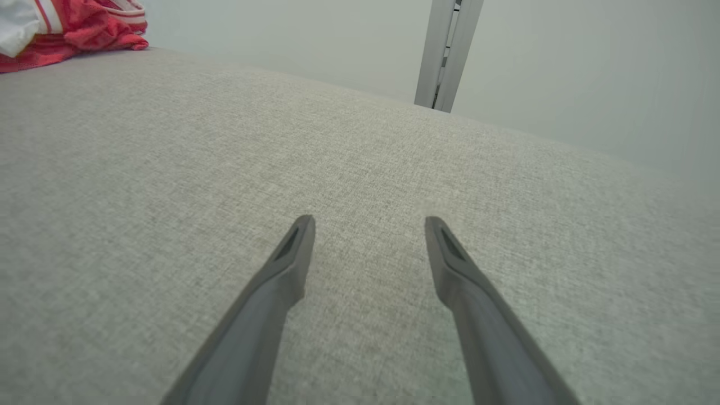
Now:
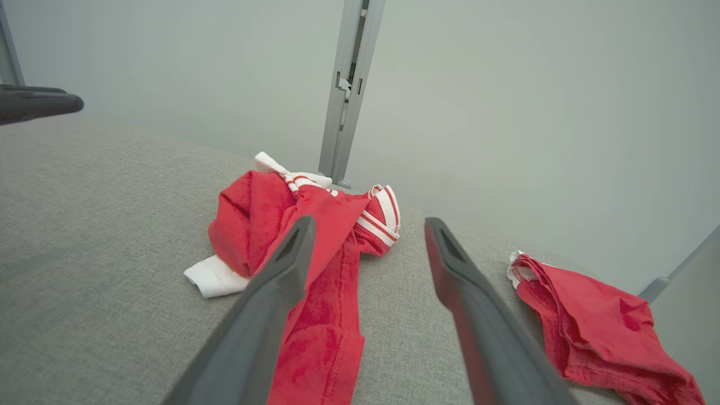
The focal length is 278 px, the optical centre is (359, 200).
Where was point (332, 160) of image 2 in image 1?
[433, 92]
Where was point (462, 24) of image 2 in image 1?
out of view
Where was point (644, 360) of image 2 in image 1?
out of view
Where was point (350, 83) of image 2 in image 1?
out of view
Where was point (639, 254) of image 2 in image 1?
out of view
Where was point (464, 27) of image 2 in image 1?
out of view
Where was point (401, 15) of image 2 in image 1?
out of view
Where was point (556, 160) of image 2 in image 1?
out of view
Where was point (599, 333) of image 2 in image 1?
out of view
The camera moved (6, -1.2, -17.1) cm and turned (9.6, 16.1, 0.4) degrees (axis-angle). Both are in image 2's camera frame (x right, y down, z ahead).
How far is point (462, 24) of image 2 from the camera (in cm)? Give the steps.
Same point in image 1: out of view, so can't triangulate
Depth by eye ≈ 56.0 cm
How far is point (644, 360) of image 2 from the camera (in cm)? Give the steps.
Same point in image 1: out of view, so can't triangulate
Depth by eye ≈ 21.6 cm
